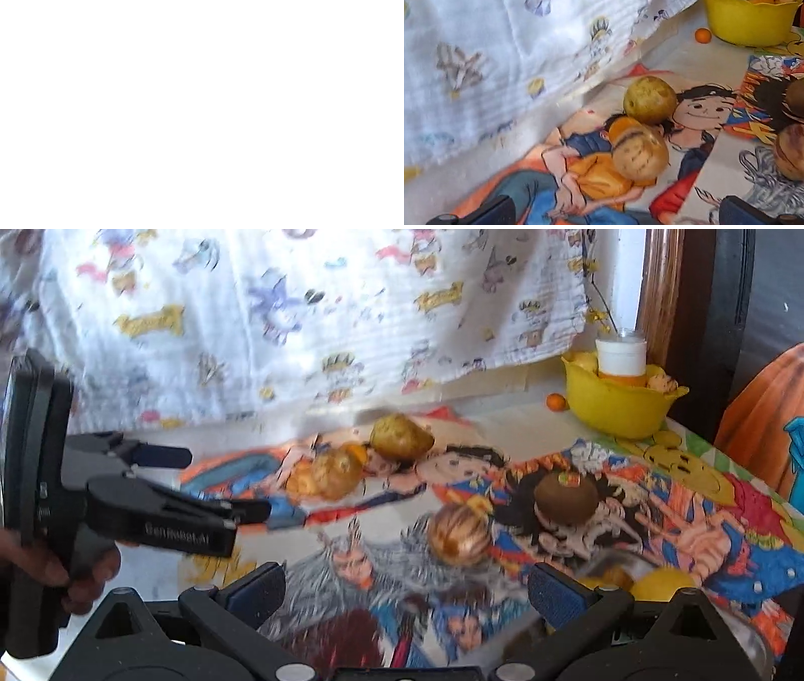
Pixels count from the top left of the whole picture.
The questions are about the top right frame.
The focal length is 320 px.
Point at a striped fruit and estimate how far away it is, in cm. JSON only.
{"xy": [640, 155], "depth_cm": 25.3}
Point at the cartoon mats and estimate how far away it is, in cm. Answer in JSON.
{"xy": [606, 209], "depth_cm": 24.5}
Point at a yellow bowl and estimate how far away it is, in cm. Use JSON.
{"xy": [750, 23], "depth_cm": 52.0}
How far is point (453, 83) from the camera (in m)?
0.172
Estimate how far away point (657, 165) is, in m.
0.258
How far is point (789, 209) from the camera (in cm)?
22.5
